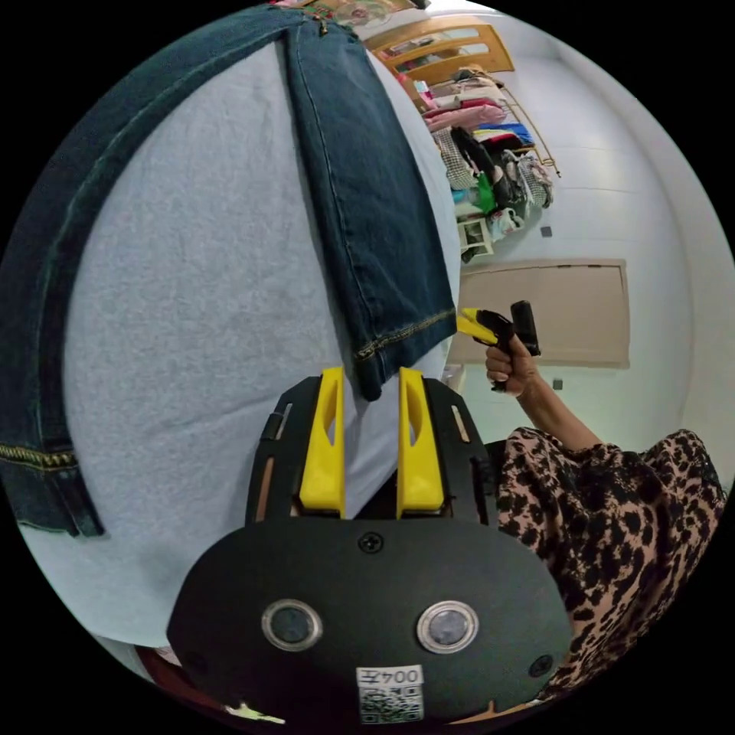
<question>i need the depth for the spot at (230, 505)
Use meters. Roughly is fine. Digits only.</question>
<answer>0.13</answer>
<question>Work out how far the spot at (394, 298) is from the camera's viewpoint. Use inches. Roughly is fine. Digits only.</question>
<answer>11</answer>
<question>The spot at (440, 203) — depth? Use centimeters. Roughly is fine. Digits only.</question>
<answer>50</answer>
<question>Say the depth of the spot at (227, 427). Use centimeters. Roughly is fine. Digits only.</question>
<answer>13</answer>
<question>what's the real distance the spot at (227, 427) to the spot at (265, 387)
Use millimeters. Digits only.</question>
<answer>43</answer>
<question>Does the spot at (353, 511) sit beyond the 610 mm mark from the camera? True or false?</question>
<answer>false</answer>
